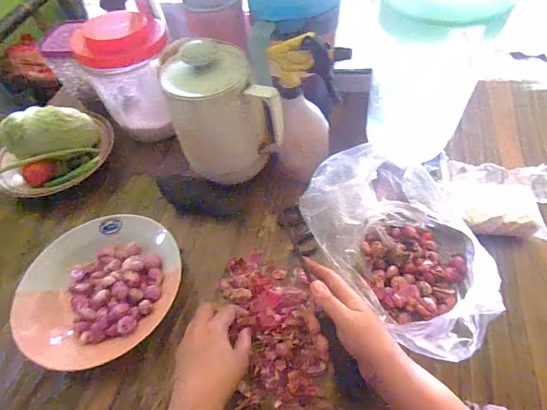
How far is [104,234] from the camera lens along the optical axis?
52.1 cm

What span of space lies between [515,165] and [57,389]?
0.703m

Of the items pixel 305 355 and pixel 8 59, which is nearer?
pixel 305 355

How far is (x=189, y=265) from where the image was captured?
50.6 cm

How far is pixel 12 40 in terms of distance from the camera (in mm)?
1620

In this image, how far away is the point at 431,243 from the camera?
0.463m

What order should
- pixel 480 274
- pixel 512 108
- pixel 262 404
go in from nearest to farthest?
1. pixel 480 274
2. pixel 262 404
3. pixel 512 108

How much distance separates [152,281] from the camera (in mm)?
468

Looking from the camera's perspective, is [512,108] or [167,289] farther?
[512,108]

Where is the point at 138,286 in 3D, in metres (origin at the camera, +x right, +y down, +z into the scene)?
(-0.173, 0.104, 0.462)

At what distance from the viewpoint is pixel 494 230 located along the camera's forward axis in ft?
1.501

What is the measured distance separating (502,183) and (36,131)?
729 mm

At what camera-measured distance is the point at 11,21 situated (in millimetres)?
1612

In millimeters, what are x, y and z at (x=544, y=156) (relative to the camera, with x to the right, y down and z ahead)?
(441, -79, 548)

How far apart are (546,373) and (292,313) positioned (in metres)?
0.304

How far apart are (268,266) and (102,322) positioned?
214 mm

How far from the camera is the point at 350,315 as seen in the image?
36.0 cm

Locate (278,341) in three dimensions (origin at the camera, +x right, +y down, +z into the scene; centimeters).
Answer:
(0.7, 16.3, 42.4)

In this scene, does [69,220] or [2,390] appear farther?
[69,220]

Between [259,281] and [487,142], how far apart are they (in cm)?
44.4

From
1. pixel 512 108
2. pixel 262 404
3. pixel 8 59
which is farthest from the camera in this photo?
pixel 8 59

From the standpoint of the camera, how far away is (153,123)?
630mm

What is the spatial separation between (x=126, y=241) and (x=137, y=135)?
226 millimetres
